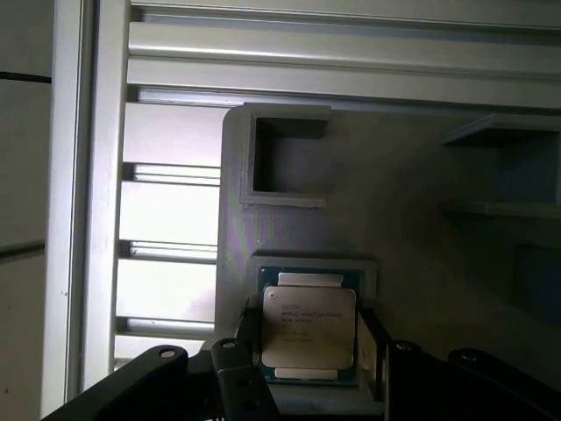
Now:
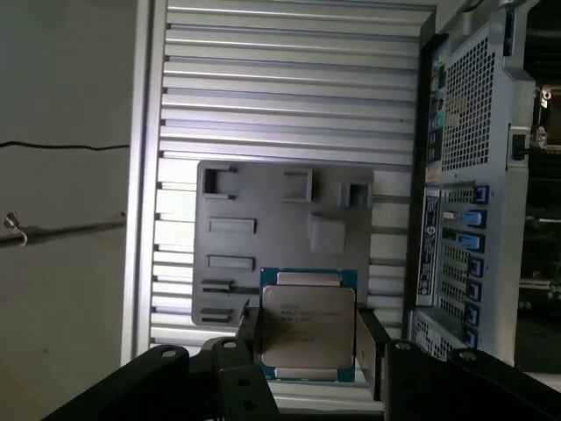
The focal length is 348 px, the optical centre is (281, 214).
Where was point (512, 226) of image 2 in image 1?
out of view
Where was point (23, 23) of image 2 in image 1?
out of view
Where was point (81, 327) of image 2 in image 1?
hidden
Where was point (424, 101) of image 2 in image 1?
out of view
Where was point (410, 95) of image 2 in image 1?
out of view
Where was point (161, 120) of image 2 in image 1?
[132, 11]
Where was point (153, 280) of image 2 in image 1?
hidden
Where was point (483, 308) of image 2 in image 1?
out of view
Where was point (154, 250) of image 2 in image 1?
[117, 331]
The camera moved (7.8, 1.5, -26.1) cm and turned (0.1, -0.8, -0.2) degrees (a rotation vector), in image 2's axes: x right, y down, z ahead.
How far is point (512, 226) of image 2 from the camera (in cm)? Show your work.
Match in image 1: out of view, so can't triangulate
Depth ≈ 26.0 cm
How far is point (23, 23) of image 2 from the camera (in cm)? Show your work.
Match in image 1: out of view, so can't triangulate
Depth ≈ 128.0 cm
